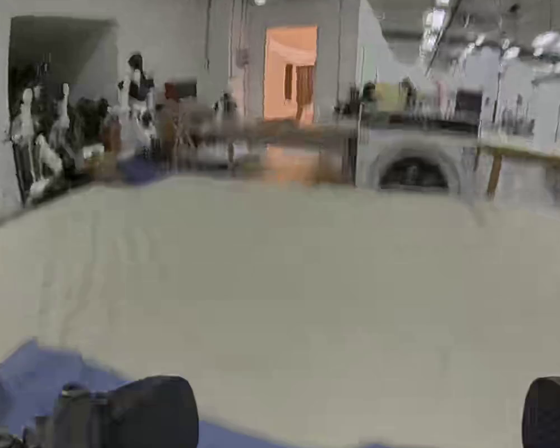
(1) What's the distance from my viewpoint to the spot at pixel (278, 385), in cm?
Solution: Looks like 35.1 centimeters.
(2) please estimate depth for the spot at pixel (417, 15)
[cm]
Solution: I'd say 629.0 centimeters.
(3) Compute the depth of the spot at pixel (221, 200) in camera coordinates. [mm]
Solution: Its depth is about 1031 millimeters.
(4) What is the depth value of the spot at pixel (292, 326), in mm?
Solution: It's 450 millimeters away.
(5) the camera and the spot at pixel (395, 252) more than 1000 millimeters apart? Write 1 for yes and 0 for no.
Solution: 0
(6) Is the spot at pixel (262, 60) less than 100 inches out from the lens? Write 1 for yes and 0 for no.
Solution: 0
